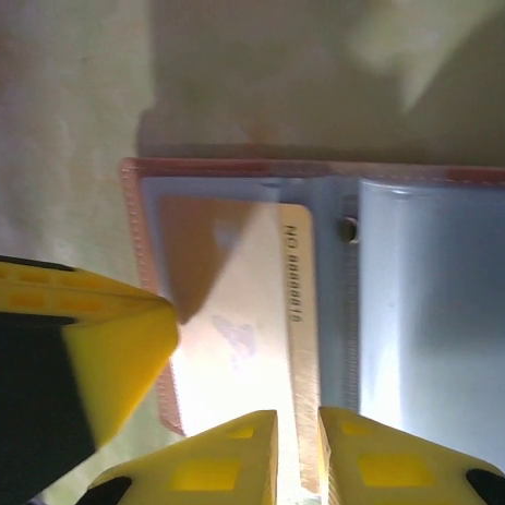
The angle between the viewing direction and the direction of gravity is 42°.
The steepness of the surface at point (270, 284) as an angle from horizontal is 2°.
